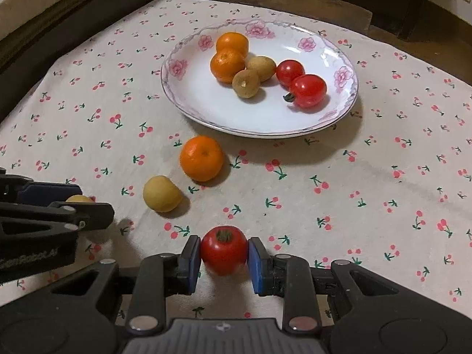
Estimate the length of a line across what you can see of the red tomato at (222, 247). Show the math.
True size ≈ 2.4 cm
Opposite edges: (211, 229), (236, 268)
Size in pixels = √((236 - 211)² + (268 - 229)²) = 46 px
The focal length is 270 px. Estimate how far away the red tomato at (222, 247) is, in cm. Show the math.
Distance from the camera = focal length · true size / size in pixels = 270 · 2.4 / 46 = 14.1 cm
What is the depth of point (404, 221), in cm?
18.2
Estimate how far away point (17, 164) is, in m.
0.231
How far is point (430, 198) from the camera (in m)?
0.187
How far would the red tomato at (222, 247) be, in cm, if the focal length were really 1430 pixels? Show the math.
Distance from the camera = focal length · true size / size in pixels = 1430 · 2.4 / 46 = 74.6 cm
